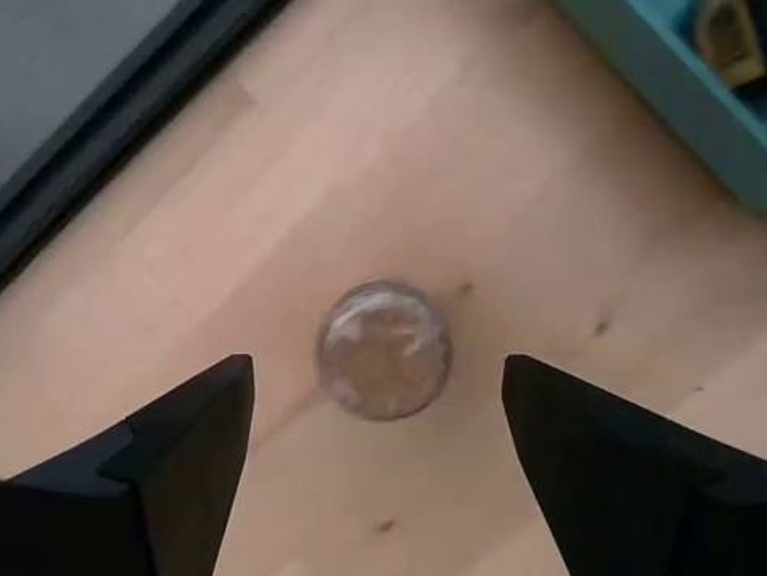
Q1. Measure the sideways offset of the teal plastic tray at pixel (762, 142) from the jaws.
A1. 10.7cm right, more or less.

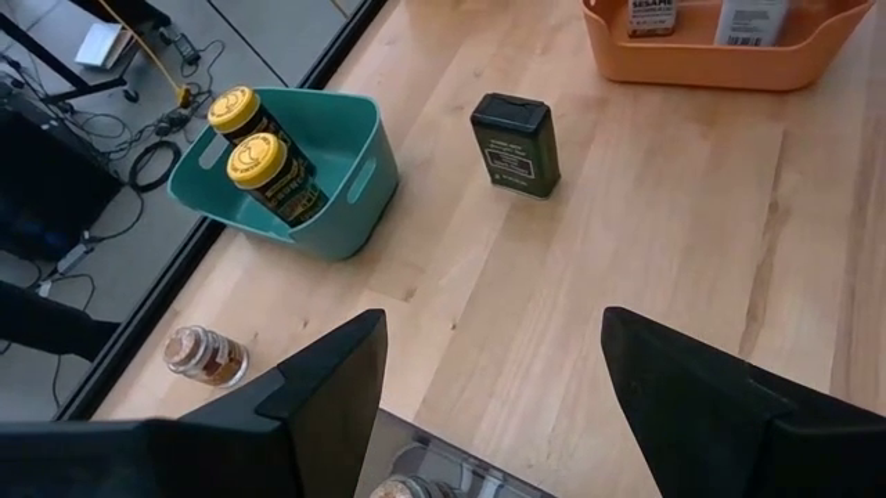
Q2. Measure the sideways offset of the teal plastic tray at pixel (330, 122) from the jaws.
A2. 12.8cm left, more or less.

